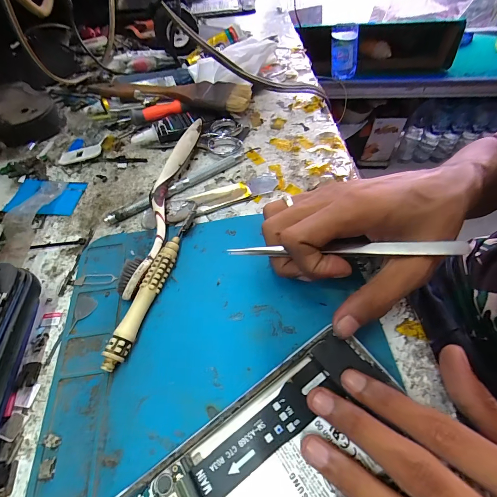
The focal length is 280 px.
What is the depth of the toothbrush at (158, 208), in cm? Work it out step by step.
Edge pixels: (186, 129), (129, 299)
Physical span across the view ≈ 14.5 cm
Apparent span = √((186 - 129)² + (299 - 129)²) = 179 px
Depth = focal length × physical span / apparent span = 280 × 14.5 / 179 = 22.7 cm
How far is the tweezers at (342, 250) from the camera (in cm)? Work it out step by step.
Edge pixels: (228, 253), (469, 248)
Physical span across the view ≈ 14.1 cm
Apparent span = √((469 - 228)² + (253 - 248)²) = 241 px
Depth = focal length × physical span / apparent span = 280 × 14.1 / 241 = 16.4 cm
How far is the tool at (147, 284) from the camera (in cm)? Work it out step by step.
Edge pixels: (191, 212), (108, 372)
Physical span across the view ≈ 12.4 cm
Apparent span = √((191 - 108)² + (372 - 212)²) = 180 px
Depth = focal length × physical span / apparent span = 280 × 12.4 / 180 = 19.3 cm
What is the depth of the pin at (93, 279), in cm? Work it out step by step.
Edge pixels: (74, 280), (118, 278)
Physical span across the view ≈ 3.1 cm
Apparent span = √((118 - 74)² + (280 - 278)²) = 44 px
Depth = focal length × physical span / apparent span = 280 × 3.1 / 44 = 19.7 cm
